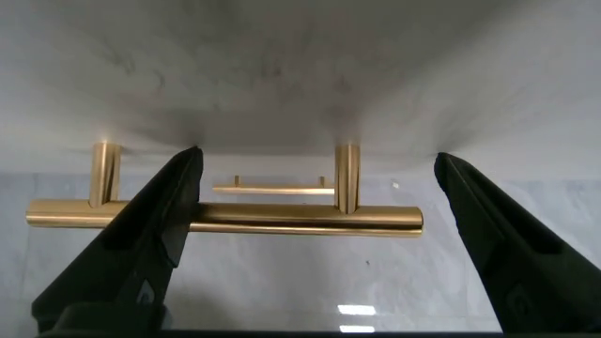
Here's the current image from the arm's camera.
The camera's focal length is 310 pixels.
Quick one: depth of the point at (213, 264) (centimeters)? ~56.7 centimeters
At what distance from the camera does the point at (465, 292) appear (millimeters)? ~544 millimeters
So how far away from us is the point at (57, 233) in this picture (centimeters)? ~50.7 centimeters
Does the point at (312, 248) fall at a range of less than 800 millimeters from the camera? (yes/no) yes
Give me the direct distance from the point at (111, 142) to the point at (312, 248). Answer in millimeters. ~469 millimeters
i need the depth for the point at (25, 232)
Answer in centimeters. ~51.8 centimeters
